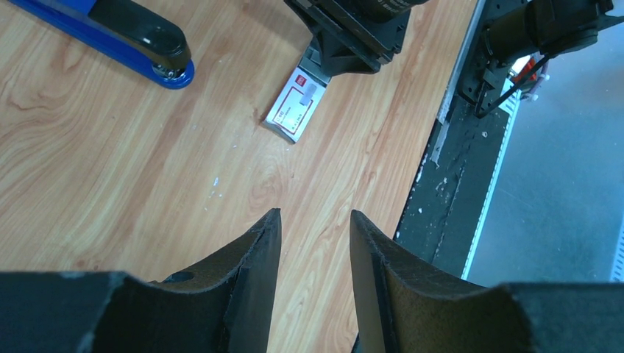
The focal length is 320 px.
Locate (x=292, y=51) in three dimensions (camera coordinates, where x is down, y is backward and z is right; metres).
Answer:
(-0.134, -0.334, -0.026)

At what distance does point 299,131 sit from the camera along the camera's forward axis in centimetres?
32.3

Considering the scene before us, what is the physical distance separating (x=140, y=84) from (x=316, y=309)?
0.909ft

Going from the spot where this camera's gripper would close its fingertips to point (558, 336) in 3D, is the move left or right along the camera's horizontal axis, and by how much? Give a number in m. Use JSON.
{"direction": "right", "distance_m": 0.025}

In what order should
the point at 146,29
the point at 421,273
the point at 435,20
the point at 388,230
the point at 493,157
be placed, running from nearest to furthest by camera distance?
the point at 421,273 < the point at 146,29 < the point at 388,230 < the point at 435,20 < the point at 493,157

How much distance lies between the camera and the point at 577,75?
0.537 meters

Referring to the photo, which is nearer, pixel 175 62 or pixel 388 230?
pixel 175 62

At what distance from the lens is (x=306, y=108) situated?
326mm

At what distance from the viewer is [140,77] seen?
0.276 metres

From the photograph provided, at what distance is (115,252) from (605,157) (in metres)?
0.760

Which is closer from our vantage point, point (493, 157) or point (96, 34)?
point (96, 34)

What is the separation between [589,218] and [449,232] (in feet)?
1.067

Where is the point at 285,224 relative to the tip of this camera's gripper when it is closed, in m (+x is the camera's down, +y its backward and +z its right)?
(0.029, -0.177, -0.032)

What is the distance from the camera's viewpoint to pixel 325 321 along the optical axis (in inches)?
13.47

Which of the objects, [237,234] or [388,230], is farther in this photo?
[388,230]

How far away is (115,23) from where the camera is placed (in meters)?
0.221

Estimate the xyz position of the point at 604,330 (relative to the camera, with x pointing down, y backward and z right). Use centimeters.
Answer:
(1.5, -3.1, 2.8)

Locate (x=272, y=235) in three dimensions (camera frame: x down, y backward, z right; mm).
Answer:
(20, -115, -16)

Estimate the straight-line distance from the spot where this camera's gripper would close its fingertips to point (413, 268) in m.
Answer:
0.072

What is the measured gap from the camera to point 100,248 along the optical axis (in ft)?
0.858

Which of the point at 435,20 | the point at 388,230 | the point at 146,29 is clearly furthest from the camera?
the point at 435,20

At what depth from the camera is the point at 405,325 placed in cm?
6.0

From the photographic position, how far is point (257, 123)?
1.041ft

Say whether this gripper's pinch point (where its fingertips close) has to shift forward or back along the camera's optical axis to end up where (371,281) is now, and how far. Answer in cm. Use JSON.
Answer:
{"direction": "back", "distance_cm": 6.1}

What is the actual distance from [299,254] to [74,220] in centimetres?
19.9

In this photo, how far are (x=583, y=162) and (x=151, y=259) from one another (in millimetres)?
661

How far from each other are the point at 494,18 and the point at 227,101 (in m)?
0.393
